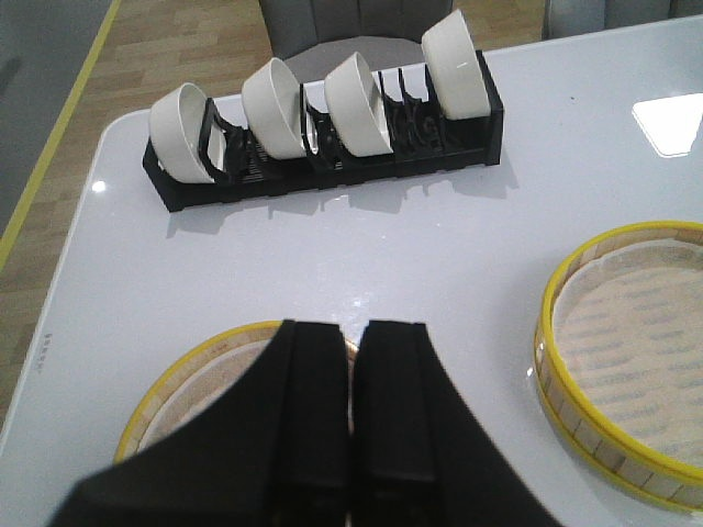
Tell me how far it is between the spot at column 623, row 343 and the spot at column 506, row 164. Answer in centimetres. 26 cm
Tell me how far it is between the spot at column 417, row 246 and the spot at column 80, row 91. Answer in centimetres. 243 cm
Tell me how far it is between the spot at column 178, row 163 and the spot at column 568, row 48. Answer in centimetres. 55 cm
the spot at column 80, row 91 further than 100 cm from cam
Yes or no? Yes
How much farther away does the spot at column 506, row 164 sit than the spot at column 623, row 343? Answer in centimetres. 20 cm
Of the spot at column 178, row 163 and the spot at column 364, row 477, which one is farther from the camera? The spot at column 178, row 163
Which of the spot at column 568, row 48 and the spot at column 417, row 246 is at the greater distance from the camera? The spot at column 568, row 48
